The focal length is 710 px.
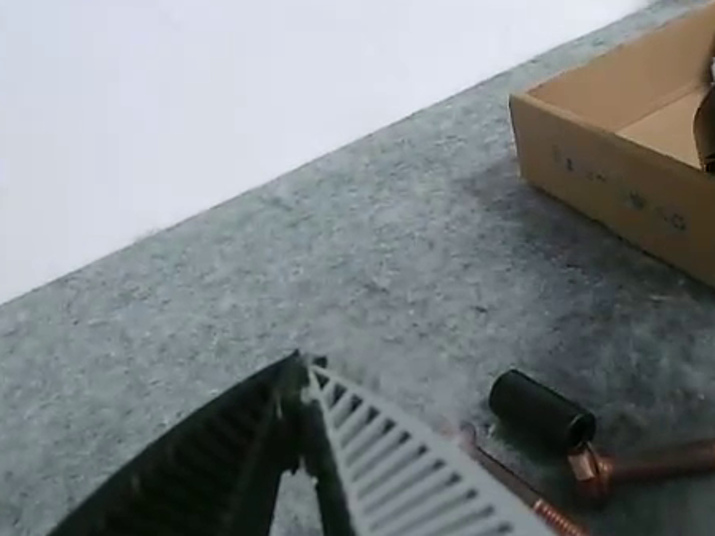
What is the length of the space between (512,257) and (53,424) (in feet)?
0.74

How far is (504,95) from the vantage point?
0.47 meters

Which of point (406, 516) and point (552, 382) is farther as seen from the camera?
point (552, 382)

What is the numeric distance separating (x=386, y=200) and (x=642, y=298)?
16.1 centimetres

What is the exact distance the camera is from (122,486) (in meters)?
0.09

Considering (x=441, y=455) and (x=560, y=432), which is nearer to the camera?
(x=441, y=455)

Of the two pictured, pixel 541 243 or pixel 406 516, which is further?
pixel 541 243

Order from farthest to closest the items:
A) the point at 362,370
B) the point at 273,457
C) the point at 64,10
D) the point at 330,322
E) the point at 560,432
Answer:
the point at 64,10 > the point at 330,322 > the point at 362,370 > the point at 560,432 > the point at 273,457

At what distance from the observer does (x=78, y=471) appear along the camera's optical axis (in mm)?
298

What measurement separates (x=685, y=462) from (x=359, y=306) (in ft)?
0.51

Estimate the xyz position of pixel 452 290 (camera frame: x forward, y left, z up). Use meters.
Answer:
(0.326, -0.043, -0.010)

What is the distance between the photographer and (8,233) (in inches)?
16.71

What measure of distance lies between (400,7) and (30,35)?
0.22 m

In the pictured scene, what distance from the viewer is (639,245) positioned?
31.3 centimetres

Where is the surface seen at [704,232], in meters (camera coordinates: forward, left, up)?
(0.272, -0.129, 0.013)

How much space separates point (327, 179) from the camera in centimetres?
44.6

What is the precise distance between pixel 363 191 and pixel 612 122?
141mm

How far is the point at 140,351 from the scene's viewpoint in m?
0.36

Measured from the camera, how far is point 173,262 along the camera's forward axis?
419 millimetres

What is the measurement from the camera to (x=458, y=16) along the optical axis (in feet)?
1.57

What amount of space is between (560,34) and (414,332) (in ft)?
1.00

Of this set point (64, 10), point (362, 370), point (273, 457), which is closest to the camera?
point (273, 457)

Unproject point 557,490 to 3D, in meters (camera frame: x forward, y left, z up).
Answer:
(0.231, -0.063, -0.071)
